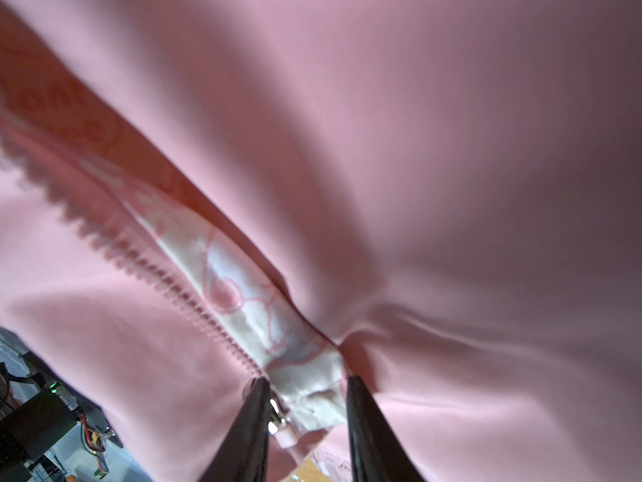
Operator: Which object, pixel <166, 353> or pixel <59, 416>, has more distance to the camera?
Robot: pixel <59, 416>
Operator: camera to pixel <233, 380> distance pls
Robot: 11 cm
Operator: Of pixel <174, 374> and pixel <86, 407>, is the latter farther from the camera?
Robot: yes
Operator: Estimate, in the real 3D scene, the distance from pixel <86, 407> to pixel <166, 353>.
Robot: 38 cm
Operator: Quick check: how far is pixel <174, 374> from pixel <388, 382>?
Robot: 8 cm
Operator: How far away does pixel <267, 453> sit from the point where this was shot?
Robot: 9 cm
